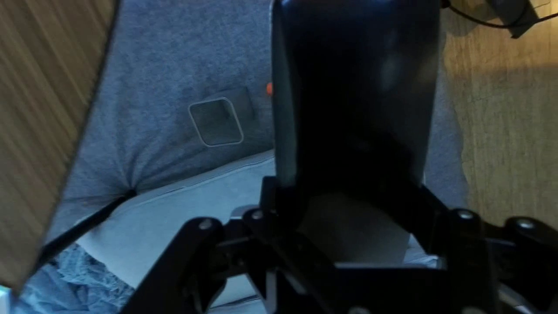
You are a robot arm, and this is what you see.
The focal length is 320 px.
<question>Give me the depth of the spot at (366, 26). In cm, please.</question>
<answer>10.4 centimetres</answer>
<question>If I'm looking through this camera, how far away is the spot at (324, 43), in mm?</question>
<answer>104 millimetres</answer>
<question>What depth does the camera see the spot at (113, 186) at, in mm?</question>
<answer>784 millimetres</answer>
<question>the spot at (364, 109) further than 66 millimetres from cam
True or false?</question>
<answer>true</answer>
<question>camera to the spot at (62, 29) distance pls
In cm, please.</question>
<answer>16.7 centimetres</answer>
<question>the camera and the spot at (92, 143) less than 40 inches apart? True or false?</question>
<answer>true</answer>
